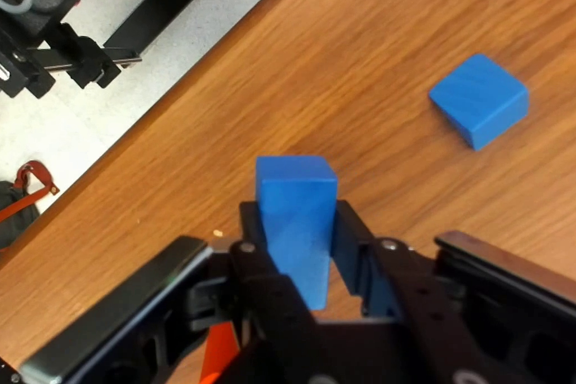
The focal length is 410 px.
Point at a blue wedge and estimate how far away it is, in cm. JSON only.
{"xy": [478, 97], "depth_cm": 19.1}
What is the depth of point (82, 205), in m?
0.243
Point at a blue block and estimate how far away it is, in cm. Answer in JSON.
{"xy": [298, 228], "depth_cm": 16.2}
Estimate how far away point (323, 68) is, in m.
0.207
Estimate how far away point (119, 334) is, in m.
0.089
